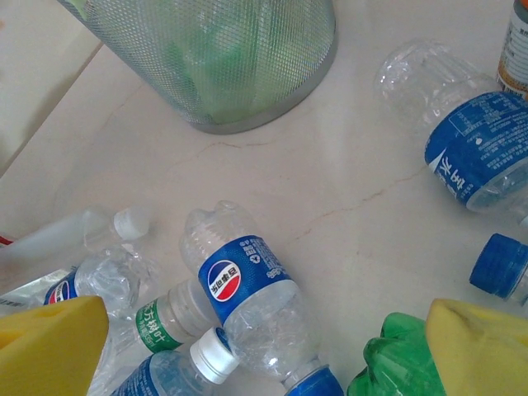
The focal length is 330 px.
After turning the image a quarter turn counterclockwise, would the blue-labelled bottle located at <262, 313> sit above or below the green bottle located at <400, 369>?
below
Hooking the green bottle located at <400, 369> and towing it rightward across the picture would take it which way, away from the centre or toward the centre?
away from the centre
